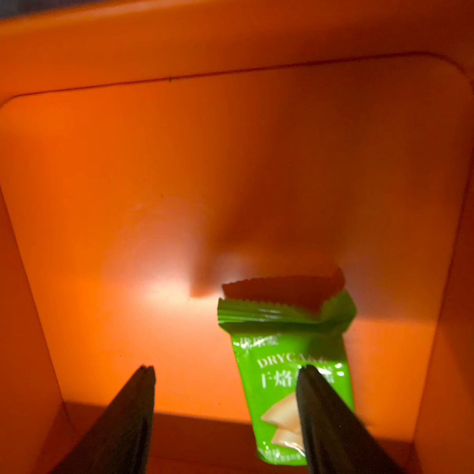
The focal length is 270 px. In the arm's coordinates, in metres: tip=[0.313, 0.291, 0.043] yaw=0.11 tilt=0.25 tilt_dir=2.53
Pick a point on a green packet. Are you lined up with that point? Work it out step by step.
Green packet: pixel (283, 356)
Spot straight below the gripper: (231, 349)
Offset right in the image ≈ 0.021 m
Offset up in the image ≈ 0.001 m
Image right, in the arm's axes = (cos(yaw), sin(yaw)) = (cos(0.11), sin(0.11)) = (0.994, 0.110)
Image up, in the arm's axes = (-sin(yaw), cos(yaw)) = (-0.110, 0.994)
Move = offset right × image right + offset up × image up = 0.021 × (0.994, 0.110) + 0.001 × (-0.110, 0.994) = (0.021, 0.003) m
New position = tip + move = (0.313, 0.291) + (0.021, 0.003) = (0.334, 0.294) m
Distance to move = √(0.021² + 0.003²) = 0.021 m
Lined up (within 0.02 m)? 0.021 ≥ 0.02, so no
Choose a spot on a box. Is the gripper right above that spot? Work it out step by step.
Box: pixel (135, 184)
Spot straight below the gripper: (231, 349)
Offset right in the image ≈ -0.043 m
Offset up in the image ≈ 0.061 m
Image right, in the arm's axes = (cos(yaw), sin(yaw)) = (cos(0.11), sin(0.11)) = (0.994, 0.110)
Image up, in the arm's axes = (-sin(yaw), cos(yaw)) = (-0.110, 0.994)
Move = offset right × image right + offset up × image up = -0.043 × (0.994, 0.110) + 0.061 × (-0.110, 0.994) = (-0.049, 0.056) m
New position = tip + move = (0.313, 0.291) + (-0.049, 0.056) = (0.264, 0.347) m
Distance to move = √((-0.049)² + 0.056²) = 0.074 m
Lined up (within 0.02 m)? 0.074 ≥ 0.02, so no
